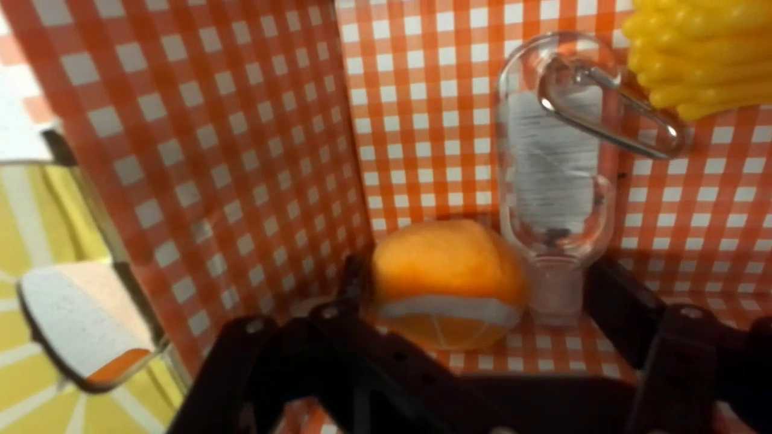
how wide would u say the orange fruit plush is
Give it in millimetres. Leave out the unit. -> 55
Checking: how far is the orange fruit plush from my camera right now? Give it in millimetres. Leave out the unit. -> 150
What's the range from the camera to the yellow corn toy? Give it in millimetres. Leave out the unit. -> 110
